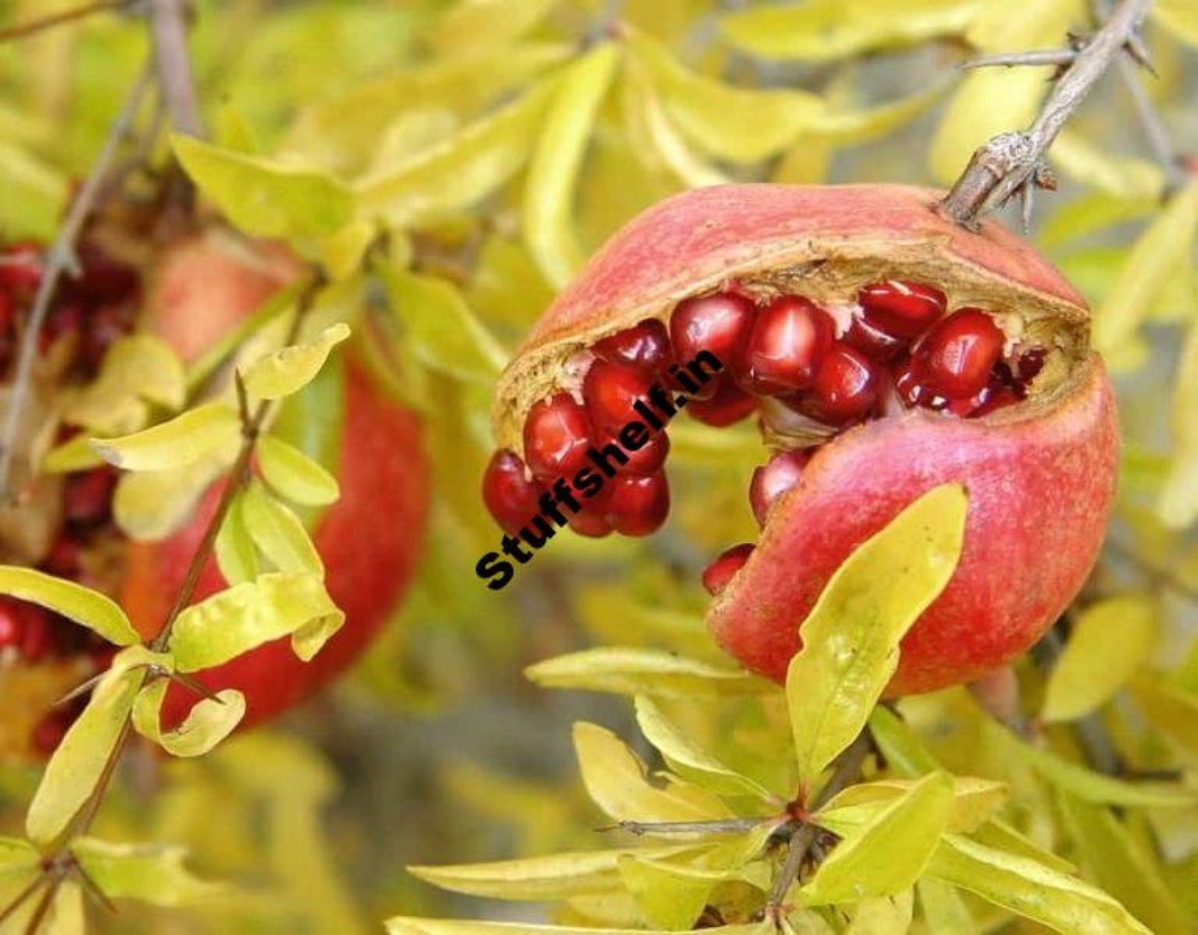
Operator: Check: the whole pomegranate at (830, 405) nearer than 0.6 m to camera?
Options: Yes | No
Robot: Yes
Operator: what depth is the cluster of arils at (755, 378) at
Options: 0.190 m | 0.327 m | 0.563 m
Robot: 0.327 m
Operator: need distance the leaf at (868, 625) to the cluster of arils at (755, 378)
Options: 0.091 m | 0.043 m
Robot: 0.043 m
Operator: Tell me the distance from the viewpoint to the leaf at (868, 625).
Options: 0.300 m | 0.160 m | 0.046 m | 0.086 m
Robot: 0.300 m
